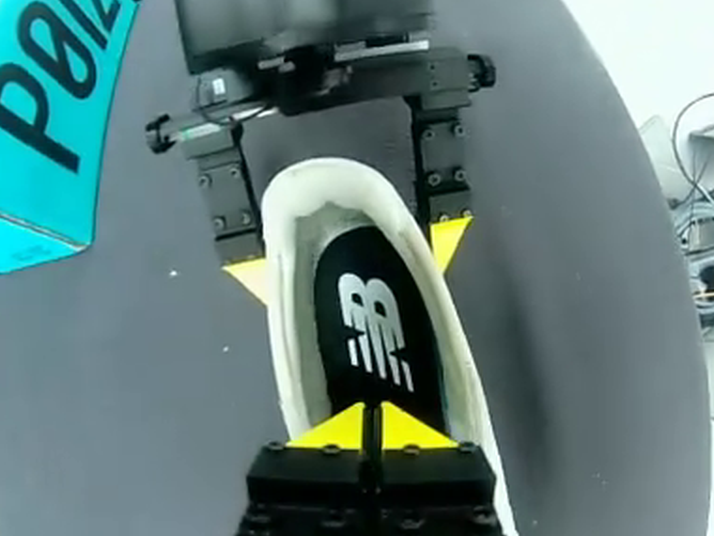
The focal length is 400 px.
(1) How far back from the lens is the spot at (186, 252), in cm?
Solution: 24.2
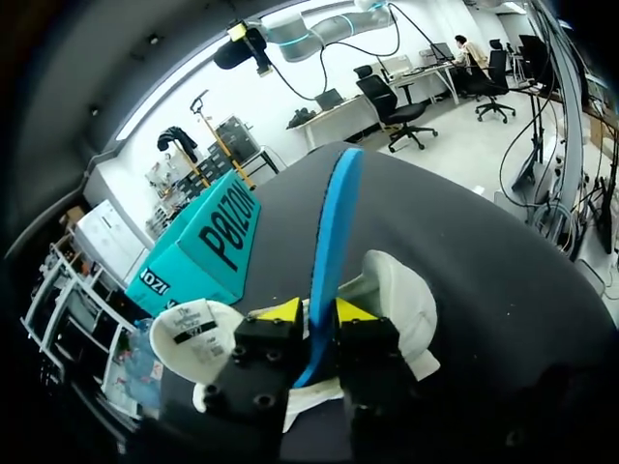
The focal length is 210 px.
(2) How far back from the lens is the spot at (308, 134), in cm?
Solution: 271.9
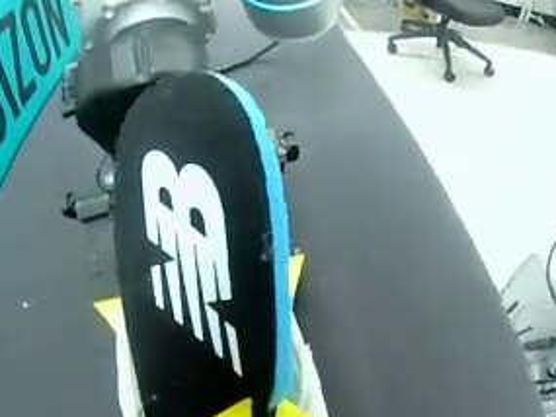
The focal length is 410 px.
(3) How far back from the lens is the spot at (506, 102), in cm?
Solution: 195.5
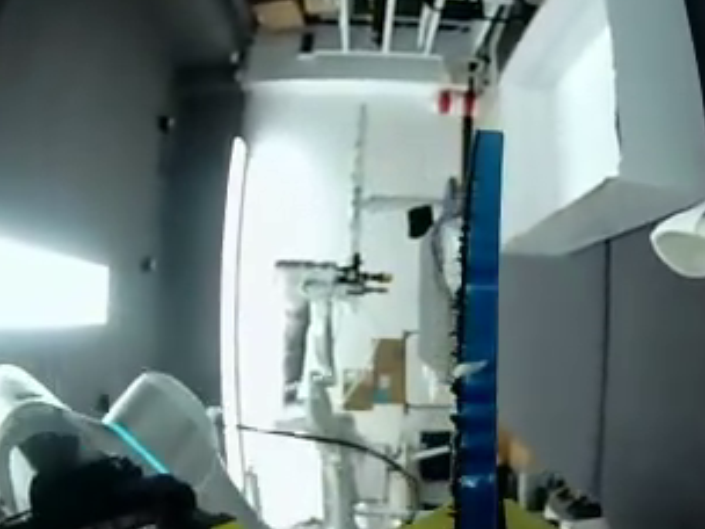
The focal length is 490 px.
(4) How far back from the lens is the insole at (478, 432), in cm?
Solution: 8.3
